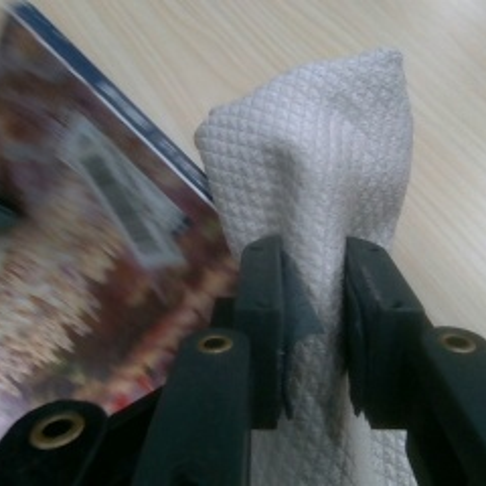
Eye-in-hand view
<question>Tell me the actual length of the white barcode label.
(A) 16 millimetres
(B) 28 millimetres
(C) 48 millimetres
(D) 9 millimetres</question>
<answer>C</answer>
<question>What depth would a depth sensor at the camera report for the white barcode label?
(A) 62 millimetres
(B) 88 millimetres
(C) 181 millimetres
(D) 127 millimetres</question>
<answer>D</answer>
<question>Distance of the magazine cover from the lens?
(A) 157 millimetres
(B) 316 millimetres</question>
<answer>A</answer>
